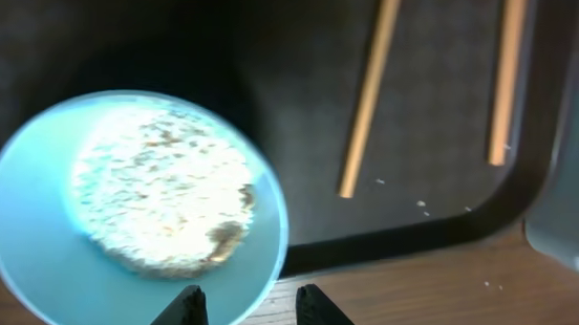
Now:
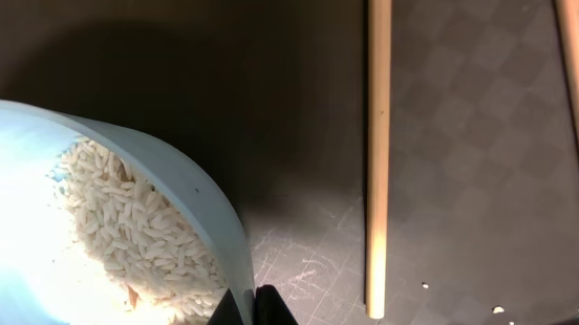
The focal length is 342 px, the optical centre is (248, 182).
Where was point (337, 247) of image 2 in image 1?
[331, 145]
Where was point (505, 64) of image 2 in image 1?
[465, 34]
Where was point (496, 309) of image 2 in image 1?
[419, 203]
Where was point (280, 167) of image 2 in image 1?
[305, 78]
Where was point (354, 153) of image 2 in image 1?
[357, 77]
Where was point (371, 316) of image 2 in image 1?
[342, 195]
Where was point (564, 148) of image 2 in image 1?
[484, 99]
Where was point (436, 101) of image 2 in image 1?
[418, 50]
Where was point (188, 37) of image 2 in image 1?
out of view
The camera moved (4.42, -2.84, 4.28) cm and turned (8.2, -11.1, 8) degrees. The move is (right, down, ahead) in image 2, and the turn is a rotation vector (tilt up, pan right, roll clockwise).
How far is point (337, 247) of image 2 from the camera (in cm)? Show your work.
Match in image 1: (331, 145)
Lens distortion: small
With the camera's turn undone = (331, 145) rotated by (-8.2, 11.1, -8) degrees = (401, 177)
Shift in y = 177 - 247 = -70 px
Pixels from centre = 177 - 182 = -5 px
Depth = (focal length * move down - pixels from centre * move ahead) / shift = (342 * (-2.84) - (-5) * 4.28) / (-70) = (-971.28 - (-21.4)) / (-70) = -949.88 / (-70) = 13.6 cm
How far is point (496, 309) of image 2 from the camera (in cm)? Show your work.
Match in image 1: (419, 203)
Lens distortion: small
With the camera's turn undone = (419, 203) rotated by (-8.2, 11.1, -8) degrees = (521, 226)
Shift in y = 226 - 309 = -83 px
Pixels from centre = 226 - 182 = 44 px
Depth = (focal length * move down - pixels from centre * move ahead) / shift = (342 * (-2.84) - 44 * 4.28) / (-83) = (-971.28 - 188.32) / (-83) = -1159.6 / (-83) = 14.0 cm
